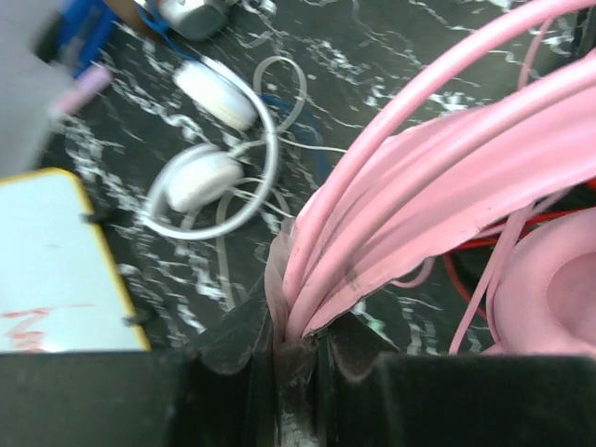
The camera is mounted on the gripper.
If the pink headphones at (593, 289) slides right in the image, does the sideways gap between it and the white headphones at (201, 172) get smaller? no
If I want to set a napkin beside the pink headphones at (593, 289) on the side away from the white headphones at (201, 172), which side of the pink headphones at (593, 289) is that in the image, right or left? right
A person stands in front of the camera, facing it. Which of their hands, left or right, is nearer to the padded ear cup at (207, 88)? right
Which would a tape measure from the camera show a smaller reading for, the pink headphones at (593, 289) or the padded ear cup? the pink headphones
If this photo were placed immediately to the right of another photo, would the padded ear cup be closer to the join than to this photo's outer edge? yes
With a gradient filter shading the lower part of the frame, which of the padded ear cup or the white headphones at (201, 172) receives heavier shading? the white headphones
